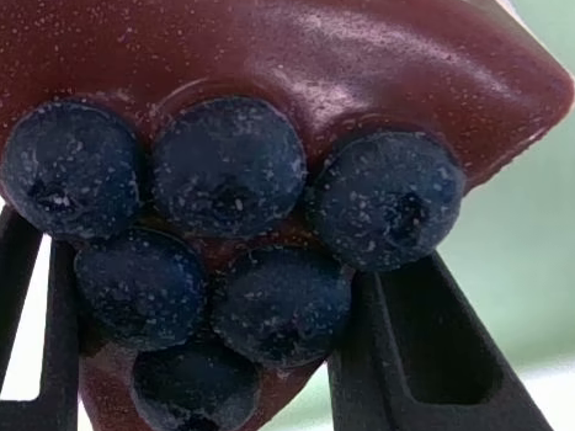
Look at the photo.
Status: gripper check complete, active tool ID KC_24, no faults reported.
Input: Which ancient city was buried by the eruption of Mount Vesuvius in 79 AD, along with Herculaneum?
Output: Pompeii was buried by that eruption along with Herculaneum.
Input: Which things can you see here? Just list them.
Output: Blueberry-like balls, a glossy reddish-brown object, black gripper parts
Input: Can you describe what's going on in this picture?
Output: This is a close-up of a glossy reddish-brown object with a cluster of dark blue, blueberry-like balls on it. Black gripper parts show at the lower left and lower right, and the background is a blurry pale green and white.
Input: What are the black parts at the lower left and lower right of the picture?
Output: Probably the gripper's fingers
Input: Compute the depth of the point near (240, 47) in camera coordinates. Report lengths in centimeters. A rough figure will do. Reply in plain English.
Output: Looks like 8 cm.
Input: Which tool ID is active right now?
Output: The active tool ID is KC_24.
